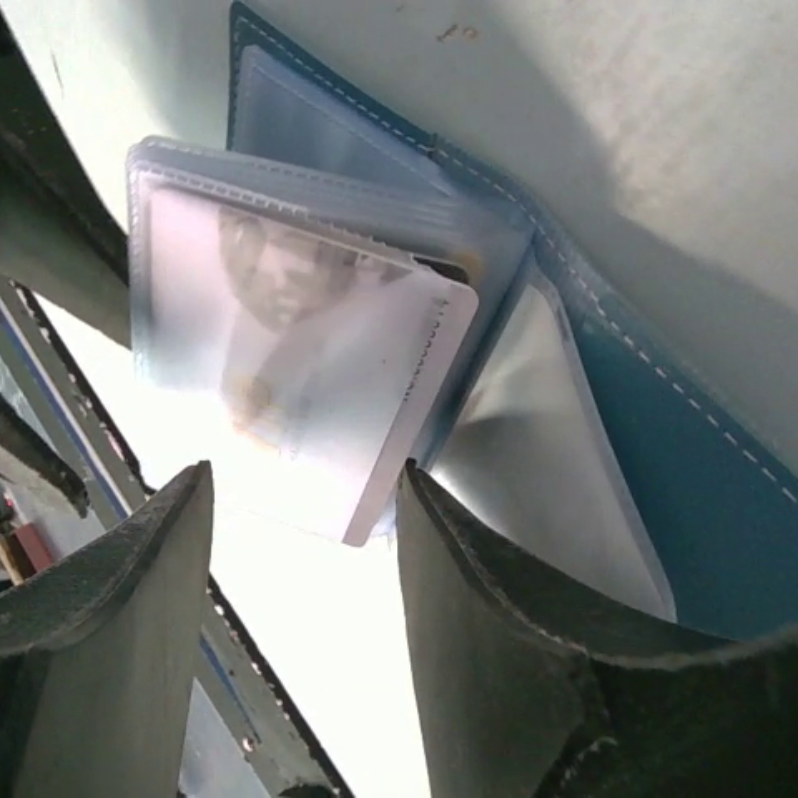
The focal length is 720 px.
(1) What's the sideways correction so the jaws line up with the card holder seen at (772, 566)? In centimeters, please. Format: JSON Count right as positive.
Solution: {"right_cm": 7.1}
